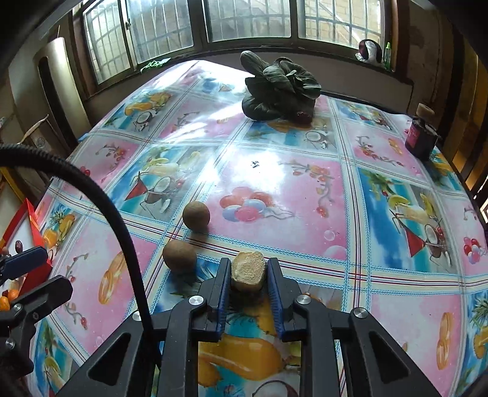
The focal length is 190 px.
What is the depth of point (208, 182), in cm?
18.8
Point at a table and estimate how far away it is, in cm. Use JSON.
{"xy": [274, 189], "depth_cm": 17.5}
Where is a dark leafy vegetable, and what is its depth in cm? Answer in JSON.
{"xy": [279, 89], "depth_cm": 24.7}
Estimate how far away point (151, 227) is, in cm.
15.9
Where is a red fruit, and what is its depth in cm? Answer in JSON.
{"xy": [303, 117], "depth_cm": 25.4}
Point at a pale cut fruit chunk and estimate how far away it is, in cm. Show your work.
Pixel: (248, 270)
Edges: (248, 251), (248, 292)
Size in pixels = 292 - 251 = 41 px
Real size ≈ 2.7 cm
Distance = focal length · real size / size in pixels = 190 · 2.7 / 41 = 12.5 cm
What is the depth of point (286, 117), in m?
0.275
